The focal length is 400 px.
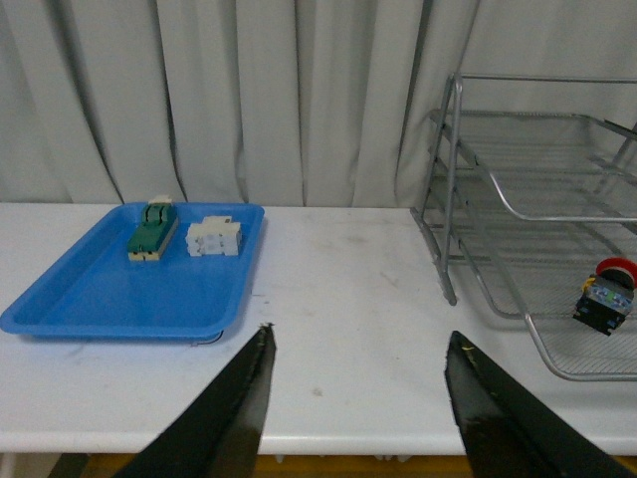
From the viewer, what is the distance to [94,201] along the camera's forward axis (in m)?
0.767

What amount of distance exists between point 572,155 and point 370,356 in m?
0.527

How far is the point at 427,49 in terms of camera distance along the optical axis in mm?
598

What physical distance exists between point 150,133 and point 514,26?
0.600m

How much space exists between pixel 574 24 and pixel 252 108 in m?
0.503

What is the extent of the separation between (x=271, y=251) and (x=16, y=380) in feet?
1.165

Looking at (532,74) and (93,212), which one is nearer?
(532,74)

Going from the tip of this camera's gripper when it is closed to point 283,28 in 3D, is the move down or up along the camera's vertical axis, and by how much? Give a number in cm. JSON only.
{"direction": "up", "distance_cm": 33.8}

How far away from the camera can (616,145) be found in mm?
632

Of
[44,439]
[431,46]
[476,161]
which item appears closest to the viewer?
[44,439]

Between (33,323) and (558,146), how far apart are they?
0.835 meters

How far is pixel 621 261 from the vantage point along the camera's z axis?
1.285 feet

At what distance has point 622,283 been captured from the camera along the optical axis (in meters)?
0.375

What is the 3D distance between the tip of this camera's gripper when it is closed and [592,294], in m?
0.368

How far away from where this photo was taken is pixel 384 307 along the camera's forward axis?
0.524m

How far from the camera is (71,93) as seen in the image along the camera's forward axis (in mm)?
632

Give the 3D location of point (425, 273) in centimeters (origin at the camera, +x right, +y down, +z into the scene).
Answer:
(16.1, 4.3, 59.5)

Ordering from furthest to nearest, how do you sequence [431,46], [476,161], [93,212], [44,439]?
[93,212] → [431,46] → [476,161] → [44,439]

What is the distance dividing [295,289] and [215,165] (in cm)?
30.2

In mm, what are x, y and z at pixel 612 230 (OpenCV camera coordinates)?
(457, -22, 611)

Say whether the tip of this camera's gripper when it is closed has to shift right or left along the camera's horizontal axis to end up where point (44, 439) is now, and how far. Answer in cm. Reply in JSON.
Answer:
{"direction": "left", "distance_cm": 25.8}

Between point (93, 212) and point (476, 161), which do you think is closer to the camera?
point (476, 161)

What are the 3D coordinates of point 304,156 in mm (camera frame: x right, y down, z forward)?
(-25, -159, 718)

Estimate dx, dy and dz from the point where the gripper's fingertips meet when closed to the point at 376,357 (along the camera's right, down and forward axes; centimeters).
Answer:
(5.7, 10.6, 34.8)

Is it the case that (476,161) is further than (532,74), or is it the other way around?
(532,74)

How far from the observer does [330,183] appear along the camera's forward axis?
74.4cm

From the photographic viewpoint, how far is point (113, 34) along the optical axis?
1.930 ft
